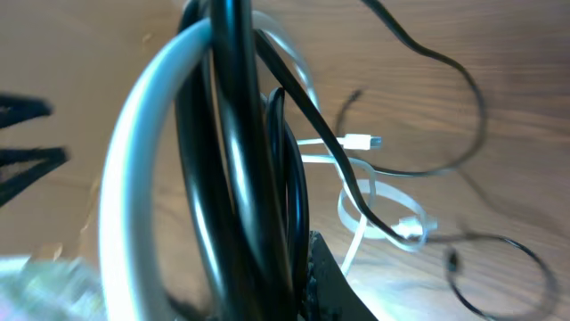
**Question:** If you stretched a string from the surface at (166, 226) straight to the white plug near (362, 141), how long would it be? A rough figure will do. Tell me briefly.
**Answer:** Roughly 44 centimetres.

**Question:** Please give distance of the surface at (370, 68) from the surface at (408, 99). A rough figure will do. Tell me briefly.
**Answer:** Estimated: 8 centimetres.

**Question:** I'd like to know the distance between the surface at (88, 185) and the surface at (476, 127). A rough figure will do. Tell me briefly.
**Answer:** Estimated: 91 centimetres.

